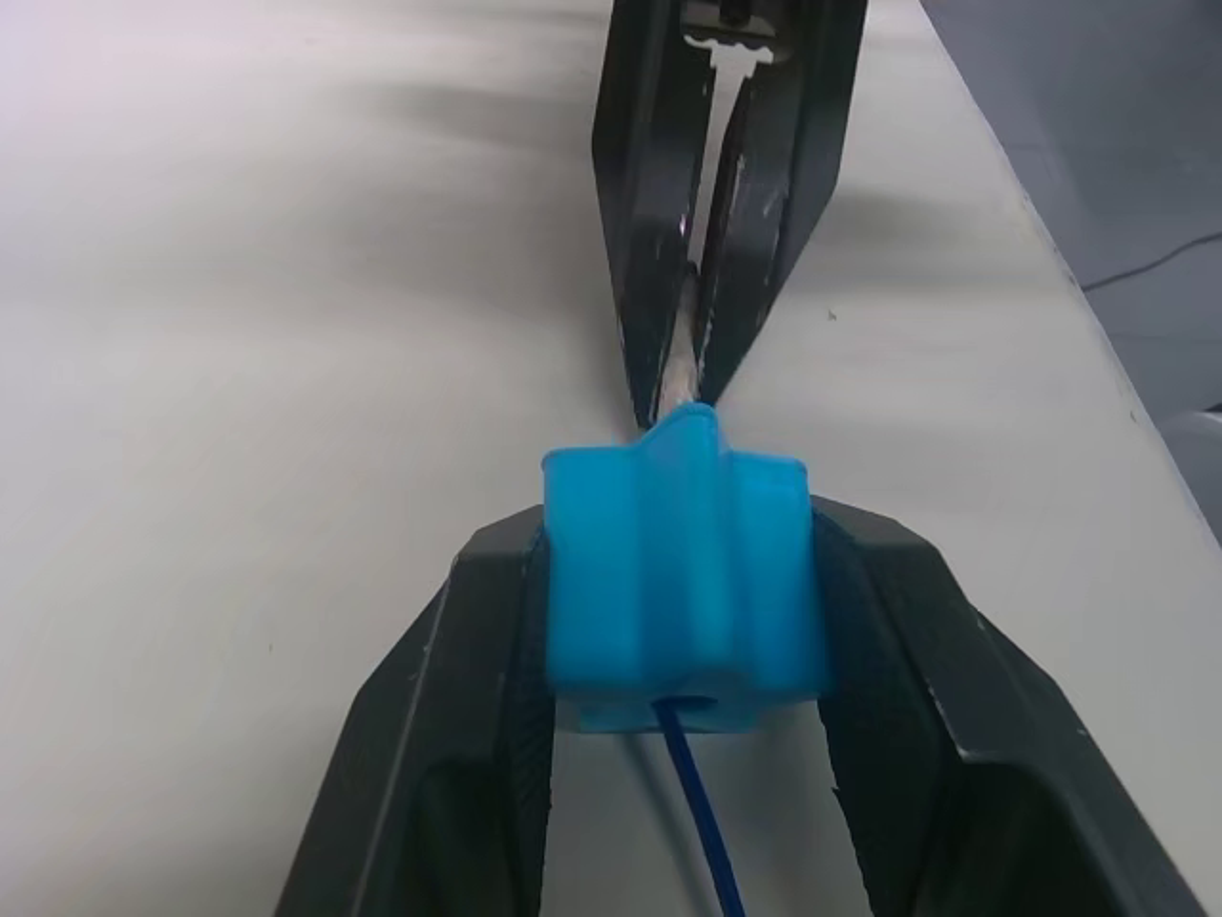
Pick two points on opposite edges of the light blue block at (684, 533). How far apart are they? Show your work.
Real size ~ 3.9 cm
Edges: (683, 406), (688, 730)
Size in the image = sqrt((688 - 683)**2 + (730 - 406)**2) = 324 px
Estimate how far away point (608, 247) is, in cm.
11.6
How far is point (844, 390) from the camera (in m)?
0.127
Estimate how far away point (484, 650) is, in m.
0.065
